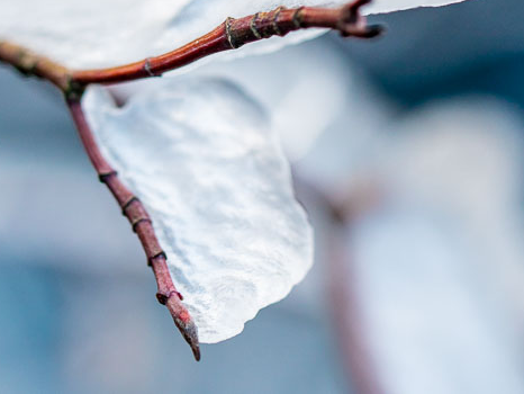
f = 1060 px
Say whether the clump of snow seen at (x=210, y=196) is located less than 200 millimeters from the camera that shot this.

yes

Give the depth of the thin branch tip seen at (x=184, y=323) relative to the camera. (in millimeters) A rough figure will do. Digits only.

137

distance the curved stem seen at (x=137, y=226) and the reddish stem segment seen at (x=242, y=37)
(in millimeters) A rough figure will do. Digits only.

32

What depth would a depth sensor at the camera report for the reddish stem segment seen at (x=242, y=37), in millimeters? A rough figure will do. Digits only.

140

